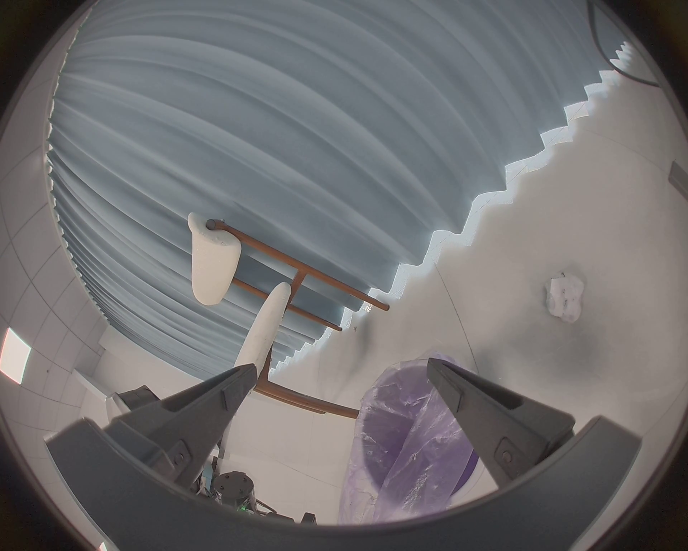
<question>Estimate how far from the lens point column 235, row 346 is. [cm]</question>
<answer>128.1 centimetres, roughly.</answer>
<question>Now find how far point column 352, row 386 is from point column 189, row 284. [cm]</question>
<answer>Roughly 95.9 centimetres in a straight line.</answer>
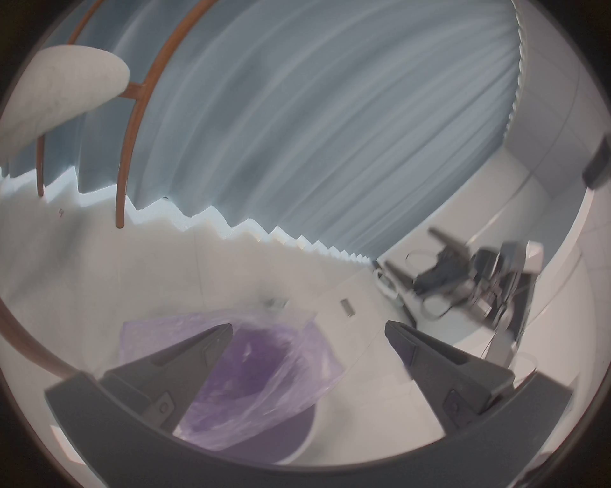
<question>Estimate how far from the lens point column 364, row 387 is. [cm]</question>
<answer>57.4 centimetres, roughly.</answer>
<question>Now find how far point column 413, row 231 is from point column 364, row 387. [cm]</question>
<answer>Roughly 181.9 centimetres in a straight line.</answer>
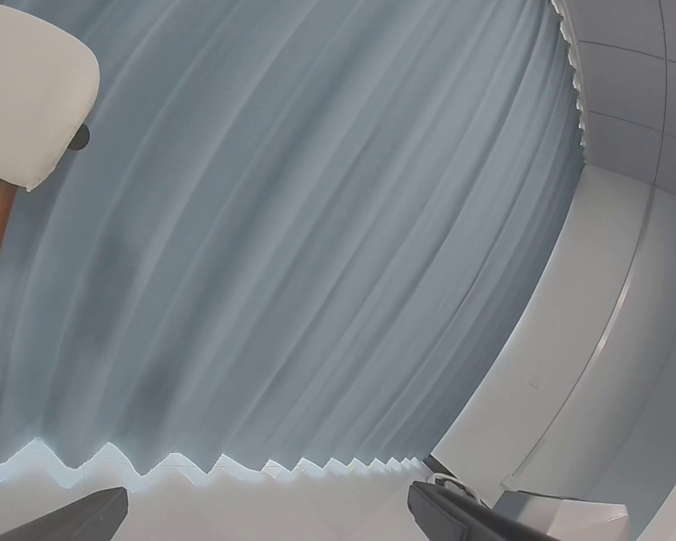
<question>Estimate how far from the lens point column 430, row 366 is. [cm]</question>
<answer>129.5 centimetres, roughly.</answer>
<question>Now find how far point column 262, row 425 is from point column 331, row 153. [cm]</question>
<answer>Roughly 76.3 centimetres in a straight line.</answer>
